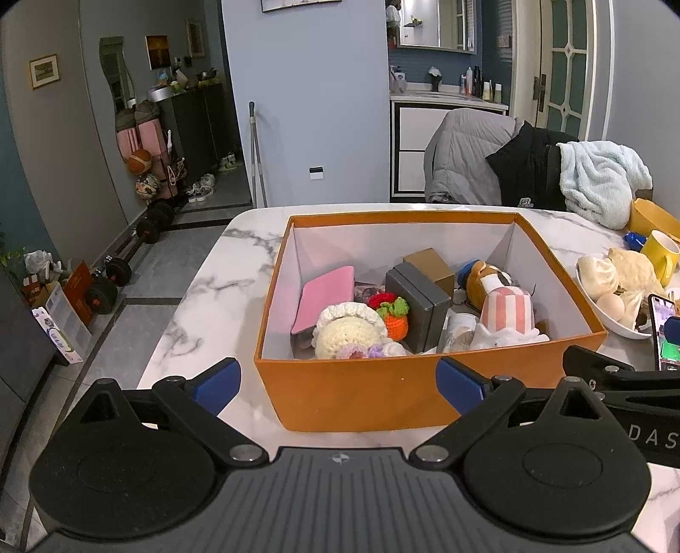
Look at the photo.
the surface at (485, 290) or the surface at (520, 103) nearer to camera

surface at (485, 290)

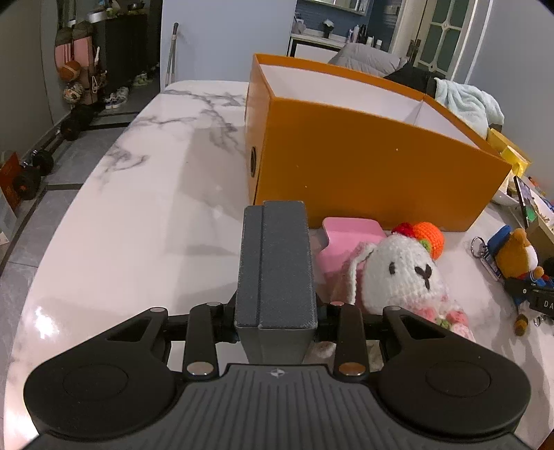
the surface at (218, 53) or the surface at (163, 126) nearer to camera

surface at (163, 126)

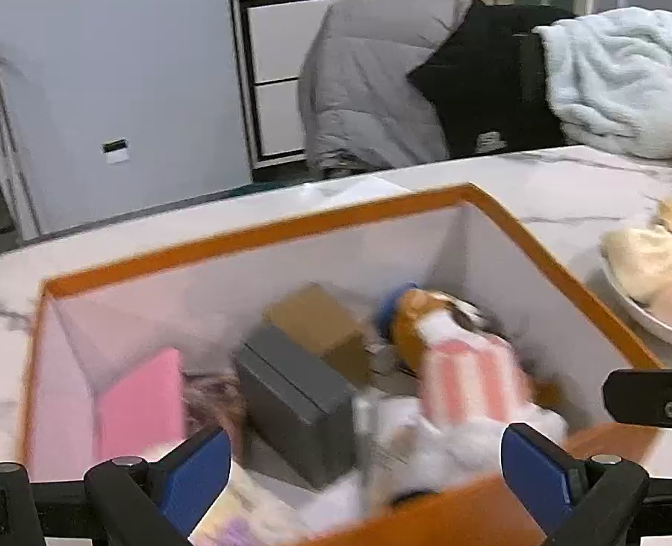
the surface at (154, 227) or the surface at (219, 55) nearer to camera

surface at (154, 227)

